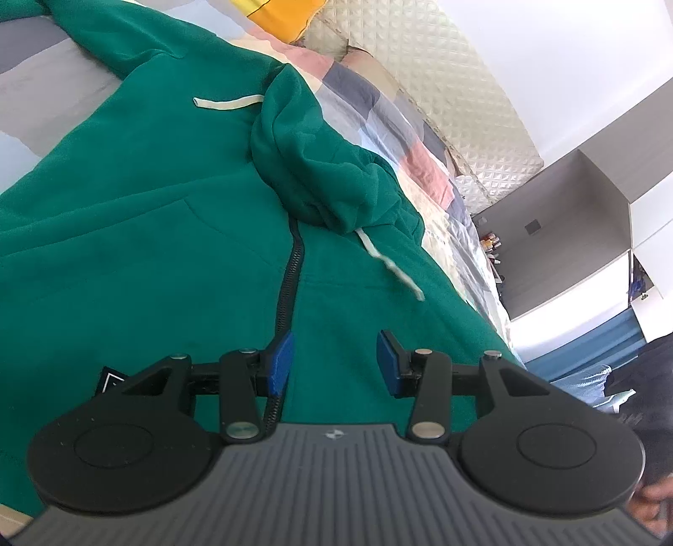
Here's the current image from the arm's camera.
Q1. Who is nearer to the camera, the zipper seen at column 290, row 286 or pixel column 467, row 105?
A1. The zipper seen at column 290, row 286

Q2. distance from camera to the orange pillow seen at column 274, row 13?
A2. 69.2 cm

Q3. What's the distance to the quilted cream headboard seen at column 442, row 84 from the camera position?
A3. 104.0 cm

